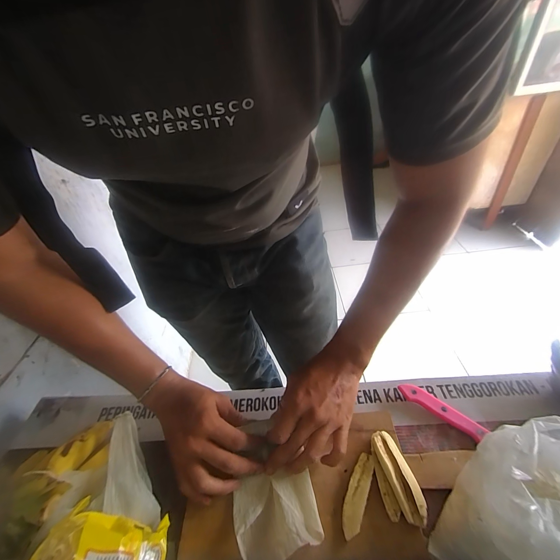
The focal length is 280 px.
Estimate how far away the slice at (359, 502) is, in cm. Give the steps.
Endpoints: (367, 453), (346, 540)
Real span ≈ 9.9 cm
Span in pixels = √((367 − 346)² + (540 − 453)²) = 89 px
Depth = focal length × real span ÷ span in pixels = 280 × 9.9 ÷ 89 = 31.1 cm
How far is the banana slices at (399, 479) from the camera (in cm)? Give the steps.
Endpoints: (375, 432), (425, 527)
Real span ≈ 12.0 cm
Span in pixels = √((425 − 375)² + (527 − 432)²) = 107 px
Depth = focal length × real span ÷ span in pixels = 280 × 12.0 ÷ 107 = 31.4 cm
